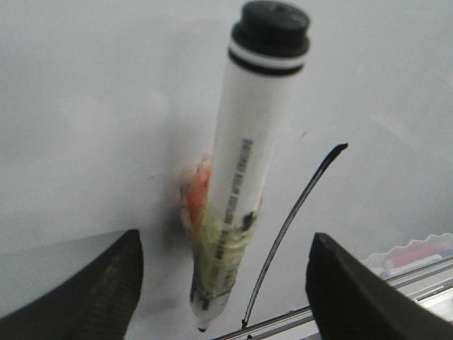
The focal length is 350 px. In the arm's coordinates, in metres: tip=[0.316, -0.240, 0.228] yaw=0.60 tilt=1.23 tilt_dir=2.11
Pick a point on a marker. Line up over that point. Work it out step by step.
Marker: pixel (267, 49)
Going straight down, the gripper lands at: (225, 255)
Error right in the image ≈ -0.008 m (measured in the arm's xy plane; from this camera angle, the point appears right of the landing spot)
Error up in the image ≈ -0.002 m
Image right, in the arm's axes = (cos(yaw), sin(yaw)) = (cos(0.60), sin(0.60)) = (0.825, 0.565)
Image up, in the arm's axes = (-sin(yaw), cos(yaw)) = (-0.565, 0.825)
Move = error right × image right + error up × image up = -0.008 × (0.825, 0.565) + (-0.002) × (-0.565, 0.825) = (-0.005, -0.006) m
New position = tip + move = (0.316, -0.240) + (-0.005, -0.006) = (0.311, -0.246) m
Distance to move = √((-0.005)² + (-0.006)²) = 0.008 m
Lined up before moving (within 0.02 m)? 0.008 < 0.02, so yes
